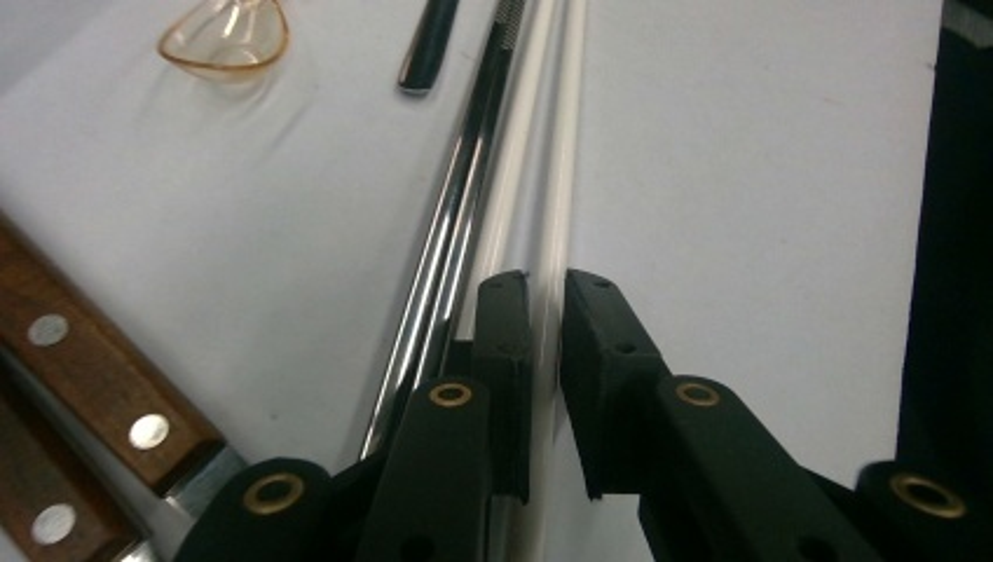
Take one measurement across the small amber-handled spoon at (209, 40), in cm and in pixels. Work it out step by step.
Real size ~ 3.3 cm
Edge pixels: (160, 40), (286, 40)
Size in pixels = 286 - 160 = 126 px
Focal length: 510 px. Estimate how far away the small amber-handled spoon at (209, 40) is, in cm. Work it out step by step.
Distance = focal length * real size / size in pixels = 510 * 3.3 / 126 = 13.4 cm
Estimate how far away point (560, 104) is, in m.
0.141
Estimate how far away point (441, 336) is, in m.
0.108
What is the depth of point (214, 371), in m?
0.103
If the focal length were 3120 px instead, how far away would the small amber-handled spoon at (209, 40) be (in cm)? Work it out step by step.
Distance = focal length * real size / size in pixels = 3120 * 3.3 / 126 = 81.7 cm
